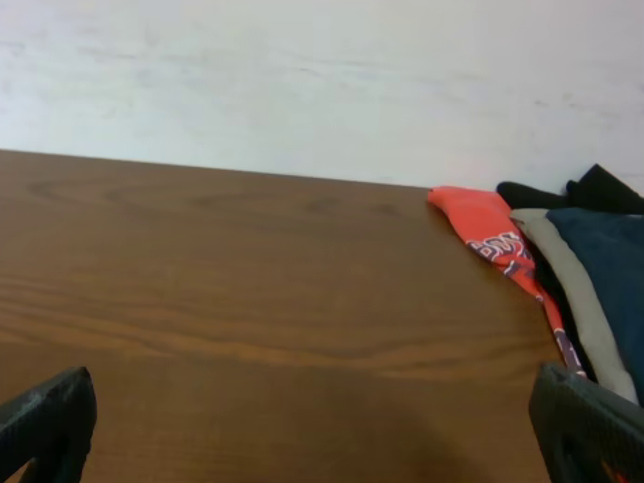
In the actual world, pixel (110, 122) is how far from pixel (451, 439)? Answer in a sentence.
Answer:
Measured point to point, pixel (110, 122) and pixel (451, 439) are 541 millimetres apart.
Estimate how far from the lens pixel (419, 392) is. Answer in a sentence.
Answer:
Judging by eye, pixel (419, 392) is 314 millimetres from the camera.
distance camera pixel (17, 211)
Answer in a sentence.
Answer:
Pixel (17, 211) appears at a camera distance of 465 millimetres.
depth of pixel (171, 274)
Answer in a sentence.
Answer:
The range from the camera to pixel (171, 274) is 400 millimetres.
